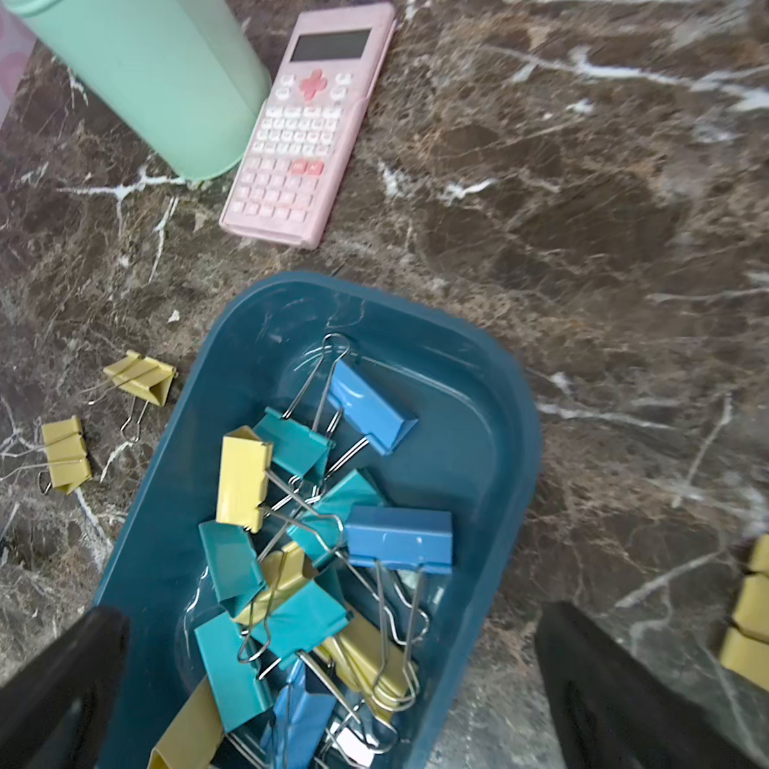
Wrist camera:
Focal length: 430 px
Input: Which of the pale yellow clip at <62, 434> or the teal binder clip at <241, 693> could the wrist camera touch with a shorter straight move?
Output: The teal binder clip
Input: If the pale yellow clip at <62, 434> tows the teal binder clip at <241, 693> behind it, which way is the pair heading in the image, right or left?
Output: Left
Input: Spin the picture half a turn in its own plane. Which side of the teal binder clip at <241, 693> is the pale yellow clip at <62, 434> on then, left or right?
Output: Right
